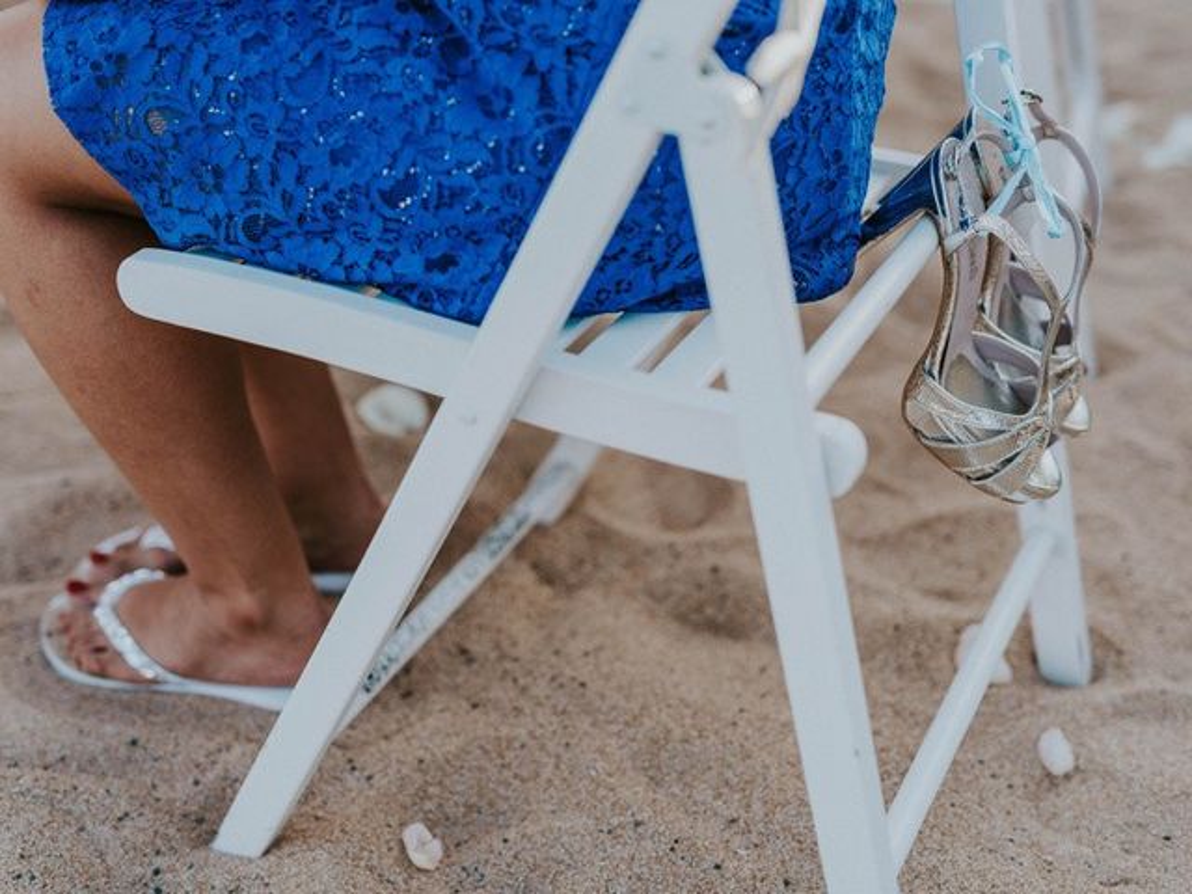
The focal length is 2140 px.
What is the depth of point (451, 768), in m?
1.297
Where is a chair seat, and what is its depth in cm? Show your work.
Pixel: (427, 351)
Edge pixels: (120, 289), (857, 429)
Span in pixels = sqrt((857 - 120)^2 + (429 - 289)^2) = 750 px
Physical span ≈ 38.0 cm
Distance = focal length * physical span / span in pixels = 2140 * 38.0 / 750 = 108.4 cm
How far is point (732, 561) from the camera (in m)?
1.472
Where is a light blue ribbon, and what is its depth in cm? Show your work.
Pixel: (1014, 135)
Edge pixels: (980, 45), (1053, 237)
Span in pixels = sqrt((1053 - 980)^2 + (237 - 45)^2) = 205 px
Physical span ≈ 11.1 cm
Distance = focal length * physical span / span in pixels = 2140 * 11.1 / 205 = 115.9 cm
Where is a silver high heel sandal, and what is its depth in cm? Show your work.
Pixel: (1008, 280)
Edge pixels: (997, 49), (1060, 433)
Span in pixels = sqrt((1060 - 997)^2 + (433 - 49)^2) = 389 px
Physical span ≈ 21.8 cm
Distance = focal length * physical span / span in pixels = 2140 * 21.8 / 389 = 119.9 cm
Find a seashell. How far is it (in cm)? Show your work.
Pixel: (393, 410)
Edge pixels: (356, 406), (429, 414)
Span in pixels = sqrt((429 - 356)^2 + (414 - 406)^2) = 73 px
Physical span ≈ 5.6 cm
Distance = focal length * physical span / span in pixels = 2140 * 5.6 / 73 = 164.2 cm
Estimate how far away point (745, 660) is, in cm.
137.6
